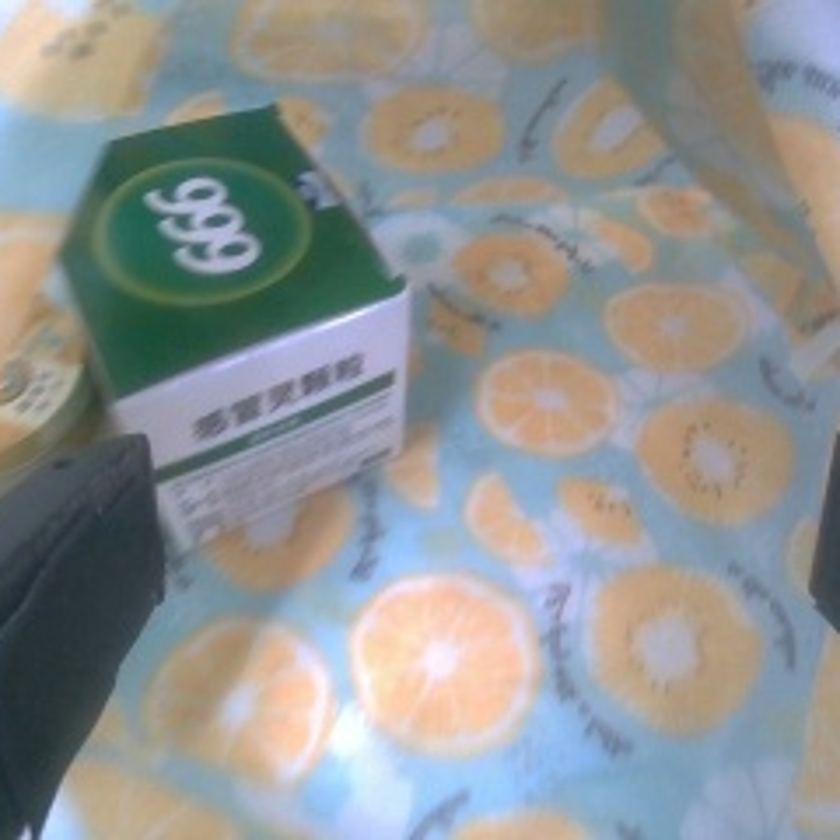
<question>What does the green-and-white carton measure lengthwise? A rough figure will do. Reply in plain English.</question>
<answer>My estimate is 111mm.</answer>
<question>Looking at the picture, what's the actual width of the green-and-white carton? A rough figure will do. Reply in plain English.</question>
<answer>Something like 73mm.</answer>
